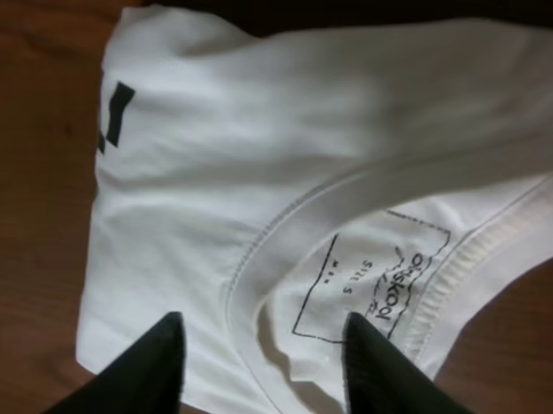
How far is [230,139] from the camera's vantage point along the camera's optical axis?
142 millimetres

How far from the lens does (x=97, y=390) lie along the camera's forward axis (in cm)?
5.7

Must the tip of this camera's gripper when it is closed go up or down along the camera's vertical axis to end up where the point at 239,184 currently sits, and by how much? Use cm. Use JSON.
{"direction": "up", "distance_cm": 4.3}

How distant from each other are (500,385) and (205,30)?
0.742ft

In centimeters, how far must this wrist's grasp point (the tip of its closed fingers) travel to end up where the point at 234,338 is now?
7.0

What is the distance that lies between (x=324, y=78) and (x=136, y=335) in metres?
0.142

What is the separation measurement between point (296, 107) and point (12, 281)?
24.2 cm

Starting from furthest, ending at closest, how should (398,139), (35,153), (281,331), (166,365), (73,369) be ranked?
(73,369) → (35,153) → (281,331) → (398,139) → (166,365)

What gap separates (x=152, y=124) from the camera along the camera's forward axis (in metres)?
0.147

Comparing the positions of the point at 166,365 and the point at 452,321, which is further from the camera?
the point at 452,321

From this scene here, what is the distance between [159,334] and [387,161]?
9.4 cm

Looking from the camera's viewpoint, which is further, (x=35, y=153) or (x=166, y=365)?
(x=35, y=153)

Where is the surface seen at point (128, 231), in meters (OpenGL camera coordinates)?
(-0.065, -0.011, -0.162)

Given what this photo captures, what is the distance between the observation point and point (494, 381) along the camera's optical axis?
20.1cm

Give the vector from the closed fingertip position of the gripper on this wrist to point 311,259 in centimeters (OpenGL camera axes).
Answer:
(1.6, 1.5, -4.8)

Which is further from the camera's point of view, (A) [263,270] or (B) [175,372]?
(A) [263,270]

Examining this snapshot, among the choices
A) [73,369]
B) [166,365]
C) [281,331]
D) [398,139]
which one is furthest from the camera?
[73,369]

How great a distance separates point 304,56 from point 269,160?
0.039 metres

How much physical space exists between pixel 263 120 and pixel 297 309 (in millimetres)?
76

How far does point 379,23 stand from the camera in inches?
5.91

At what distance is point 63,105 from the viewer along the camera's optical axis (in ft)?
0.633

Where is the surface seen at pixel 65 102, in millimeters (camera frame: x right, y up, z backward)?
(-112, 55, -192)

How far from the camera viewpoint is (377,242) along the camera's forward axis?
0.139 meters

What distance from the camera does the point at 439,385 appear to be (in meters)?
0.209

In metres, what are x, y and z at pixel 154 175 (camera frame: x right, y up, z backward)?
(-0.050, 0.013, -0.152)

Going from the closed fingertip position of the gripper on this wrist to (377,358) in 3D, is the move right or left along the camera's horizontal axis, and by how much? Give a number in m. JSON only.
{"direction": "right", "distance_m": 0.022}

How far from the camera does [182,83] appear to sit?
140 millimetres
